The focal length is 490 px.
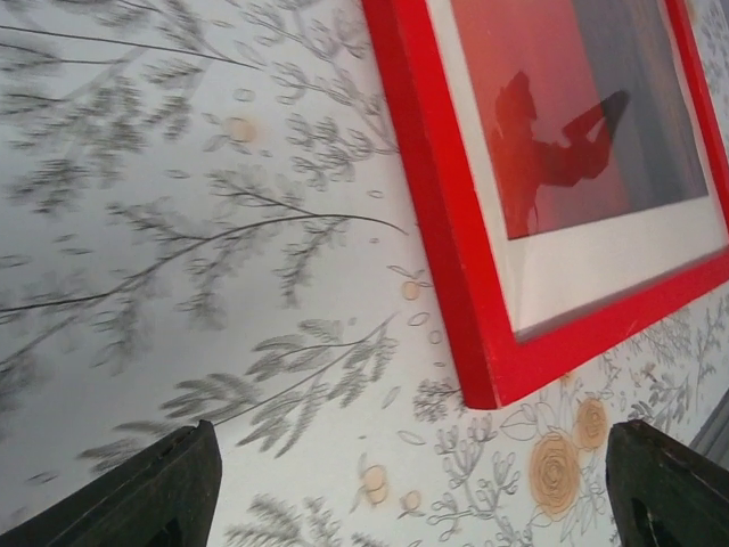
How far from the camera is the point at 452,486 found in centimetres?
19.9

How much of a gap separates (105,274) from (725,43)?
2.062 ft

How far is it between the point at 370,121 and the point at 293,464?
0.136 metres

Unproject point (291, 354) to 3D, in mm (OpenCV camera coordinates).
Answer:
(-25, 28, 171)

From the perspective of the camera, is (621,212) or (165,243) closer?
(165,243)

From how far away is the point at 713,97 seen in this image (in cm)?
44.7

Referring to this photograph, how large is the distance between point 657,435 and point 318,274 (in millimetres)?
126

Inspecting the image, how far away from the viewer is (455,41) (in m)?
0.231

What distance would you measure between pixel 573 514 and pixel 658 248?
181mm

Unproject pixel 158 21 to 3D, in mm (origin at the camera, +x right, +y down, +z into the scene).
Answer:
(-67, -83, 165)

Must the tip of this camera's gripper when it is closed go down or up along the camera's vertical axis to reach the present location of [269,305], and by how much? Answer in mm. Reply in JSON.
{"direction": "up", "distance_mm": 23}

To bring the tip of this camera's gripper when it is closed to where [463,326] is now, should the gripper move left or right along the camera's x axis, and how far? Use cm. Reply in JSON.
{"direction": "right", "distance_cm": 3.2}

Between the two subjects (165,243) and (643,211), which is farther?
(643,211)

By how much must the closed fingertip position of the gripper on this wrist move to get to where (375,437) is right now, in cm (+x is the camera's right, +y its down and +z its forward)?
(-0.5, 2.6, 8.8)

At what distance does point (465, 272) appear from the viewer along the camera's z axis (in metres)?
0.199

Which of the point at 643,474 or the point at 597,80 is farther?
the point at 597,80

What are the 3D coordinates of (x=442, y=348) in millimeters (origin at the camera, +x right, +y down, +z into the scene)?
(34, 32, 208)

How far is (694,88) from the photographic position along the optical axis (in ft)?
1.276

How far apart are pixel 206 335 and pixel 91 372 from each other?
0.104 ft

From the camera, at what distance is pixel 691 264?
0.335 m

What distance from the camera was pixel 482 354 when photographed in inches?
7.86

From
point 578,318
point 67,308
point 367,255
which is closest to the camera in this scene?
point 67,308

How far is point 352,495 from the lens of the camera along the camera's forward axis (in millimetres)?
174

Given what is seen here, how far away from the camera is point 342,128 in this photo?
198mm

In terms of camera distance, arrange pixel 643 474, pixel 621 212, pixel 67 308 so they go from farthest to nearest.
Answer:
pixel 621 212 → pixel 67 308 → pixel 643 474

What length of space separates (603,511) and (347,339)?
7.05 inches

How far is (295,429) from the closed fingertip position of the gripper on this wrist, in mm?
81
